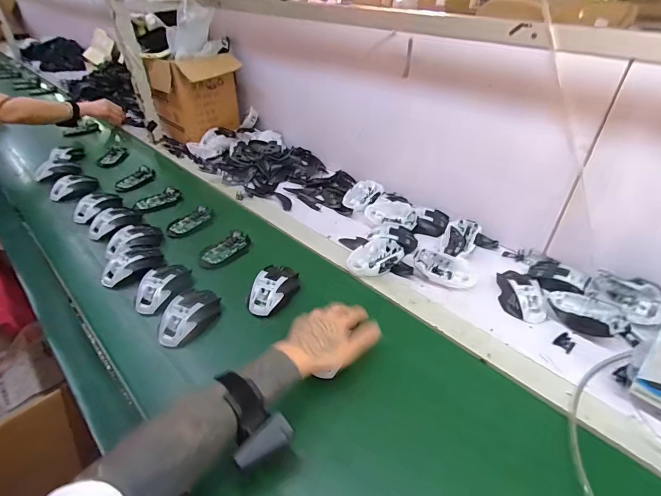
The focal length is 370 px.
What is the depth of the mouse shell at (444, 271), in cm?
70.9
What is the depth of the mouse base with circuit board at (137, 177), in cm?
104.2
